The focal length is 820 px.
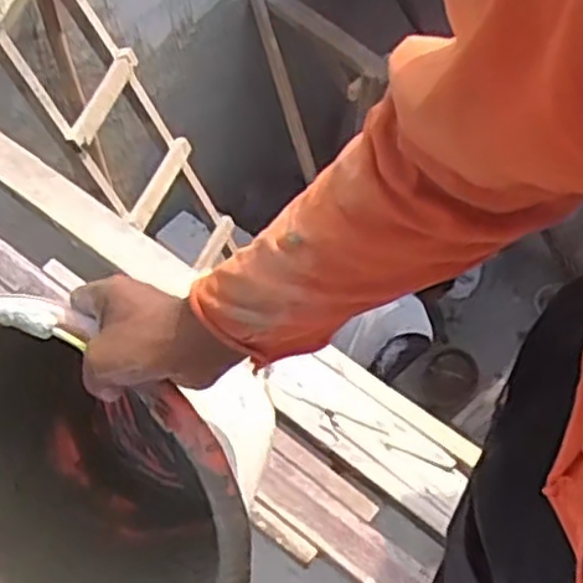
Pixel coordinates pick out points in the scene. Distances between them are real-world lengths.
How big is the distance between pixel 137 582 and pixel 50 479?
118mm

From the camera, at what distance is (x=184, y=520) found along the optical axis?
29.60 inches

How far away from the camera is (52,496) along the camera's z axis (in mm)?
701

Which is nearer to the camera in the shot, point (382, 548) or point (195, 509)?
point (195, 509)

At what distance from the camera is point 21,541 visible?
2.188 ft

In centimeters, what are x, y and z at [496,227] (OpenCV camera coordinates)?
(9.9, -3.1, 40.5)

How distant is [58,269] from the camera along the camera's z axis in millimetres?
1775

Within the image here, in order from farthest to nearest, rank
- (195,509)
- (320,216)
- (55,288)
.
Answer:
(55,288), (195,509), (320,216)

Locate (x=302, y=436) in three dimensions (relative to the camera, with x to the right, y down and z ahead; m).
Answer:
(0.020, 0.275, 1.551)

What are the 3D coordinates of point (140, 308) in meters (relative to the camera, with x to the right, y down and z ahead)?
(-0.095, 0.011, 0.512)

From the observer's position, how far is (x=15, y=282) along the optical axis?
1758 millimetres

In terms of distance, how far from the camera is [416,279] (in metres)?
0.447

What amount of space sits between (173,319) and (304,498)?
107.3 cm

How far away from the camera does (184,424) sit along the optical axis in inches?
21.19

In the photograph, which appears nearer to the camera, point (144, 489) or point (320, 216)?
point (320, 216)

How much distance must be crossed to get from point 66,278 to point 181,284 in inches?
9.93

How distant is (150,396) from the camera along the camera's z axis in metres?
0.534

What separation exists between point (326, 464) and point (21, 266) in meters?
0.790

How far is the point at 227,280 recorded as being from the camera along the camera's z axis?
18.59 inches

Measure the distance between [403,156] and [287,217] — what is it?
9.4 cm

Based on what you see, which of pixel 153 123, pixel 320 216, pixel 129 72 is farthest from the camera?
pixel 153 123

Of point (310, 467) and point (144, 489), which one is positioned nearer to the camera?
point (144, 489)

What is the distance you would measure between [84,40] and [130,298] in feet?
7.989
